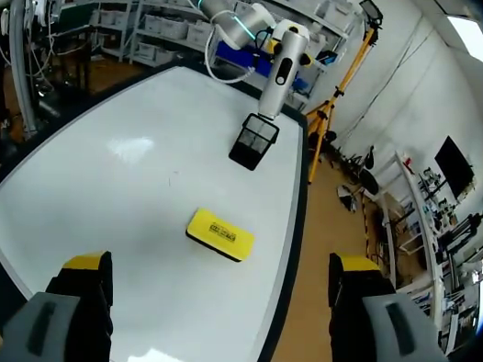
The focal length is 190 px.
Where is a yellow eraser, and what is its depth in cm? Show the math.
Position in the image: (230, 241)
Edges: (191, 220), (249, 251)
Span in pixels = √((249 - 191)² + (251 - 220)²) = 66 px
Actual span ≈ 10.8 cm
Depth = focal length · actual span / span in pixels = 190 · 10.8 / 66 = 31.1 cm
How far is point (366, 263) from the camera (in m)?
0.067
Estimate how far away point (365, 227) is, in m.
1.682
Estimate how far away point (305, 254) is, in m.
1.272
